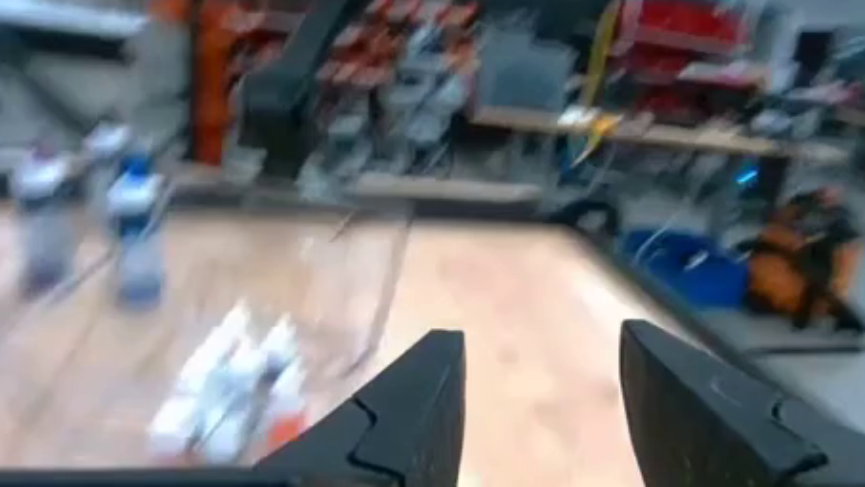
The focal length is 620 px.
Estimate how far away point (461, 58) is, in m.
2.28
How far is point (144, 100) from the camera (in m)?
2.55
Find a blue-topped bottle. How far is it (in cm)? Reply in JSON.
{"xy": [134, 190], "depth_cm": 44.4}
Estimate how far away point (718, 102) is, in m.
3.83
